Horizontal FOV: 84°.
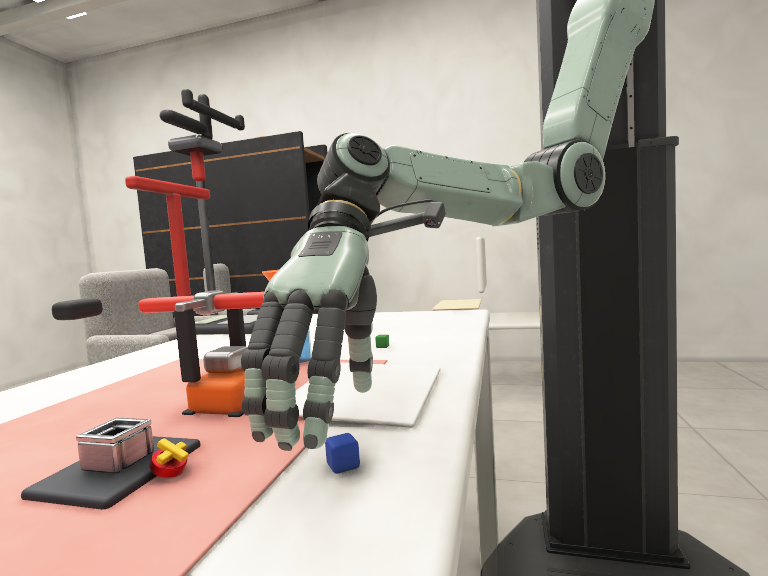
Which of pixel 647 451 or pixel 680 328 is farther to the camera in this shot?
pixel 680 328

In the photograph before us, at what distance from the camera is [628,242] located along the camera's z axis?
852mm

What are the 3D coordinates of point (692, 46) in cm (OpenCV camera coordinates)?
(210.3, -164.6, 289.3)

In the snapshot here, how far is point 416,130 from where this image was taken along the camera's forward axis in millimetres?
3434

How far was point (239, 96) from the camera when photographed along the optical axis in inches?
150.11

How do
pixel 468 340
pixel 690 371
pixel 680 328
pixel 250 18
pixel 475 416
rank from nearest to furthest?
1. pixel 475 416
2. pixel 468 340
3. pixel 690 371
4. pixel 680 328
5. pixel 250 18

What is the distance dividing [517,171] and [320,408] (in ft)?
1.412

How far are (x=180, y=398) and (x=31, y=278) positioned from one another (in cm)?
440.4

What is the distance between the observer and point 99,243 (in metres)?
4.397

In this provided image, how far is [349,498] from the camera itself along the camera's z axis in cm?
33.8

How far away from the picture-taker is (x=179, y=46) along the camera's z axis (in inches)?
154.31

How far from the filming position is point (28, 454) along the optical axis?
452 mm

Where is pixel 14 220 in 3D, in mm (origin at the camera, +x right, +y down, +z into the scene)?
(-3279, -599, 3766)

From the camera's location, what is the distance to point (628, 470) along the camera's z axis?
89.6cm

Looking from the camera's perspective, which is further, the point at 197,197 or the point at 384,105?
the point at 384,105

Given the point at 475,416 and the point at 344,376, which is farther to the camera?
the point at 344,376

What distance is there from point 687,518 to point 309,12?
4101 mm

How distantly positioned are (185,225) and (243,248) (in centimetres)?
54.8

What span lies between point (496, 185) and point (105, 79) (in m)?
5.002

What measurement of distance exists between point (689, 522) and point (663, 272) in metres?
1.071

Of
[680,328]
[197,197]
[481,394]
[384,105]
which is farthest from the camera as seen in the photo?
[384,105]

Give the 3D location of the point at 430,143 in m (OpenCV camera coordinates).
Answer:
(0.374, -1.163, 3.416)

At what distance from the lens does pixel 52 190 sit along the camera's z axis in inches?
161.37
